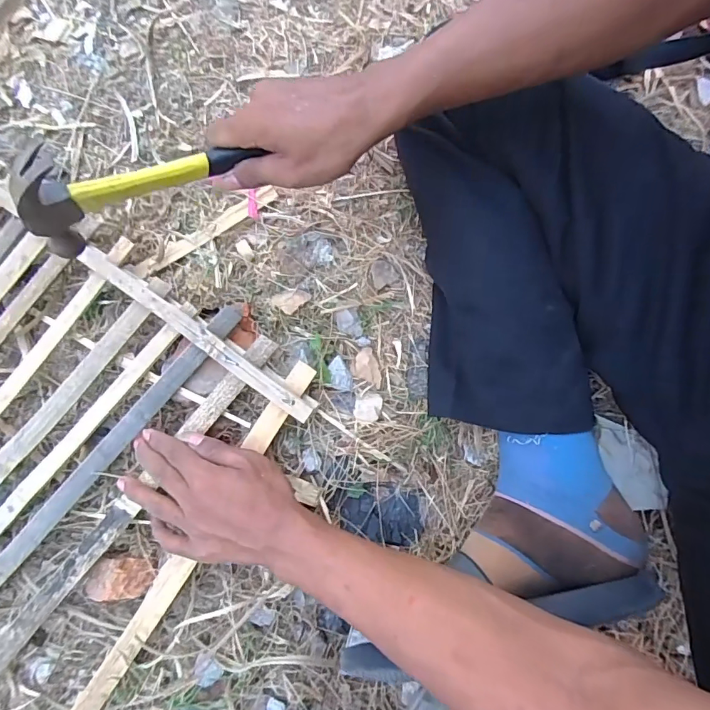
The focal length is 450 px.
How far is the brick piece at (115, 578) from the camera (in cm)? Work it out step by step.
Edges: (87, 579), (154, 578)
Real size: about 6.1 cm
Size in pixels = sqrt((154 - 87)^2 + (579 - 578)^2) = 67 px
Depth = focal length * real size / size in pixels = 450 * 6.1 / 67 = 41.0 cm
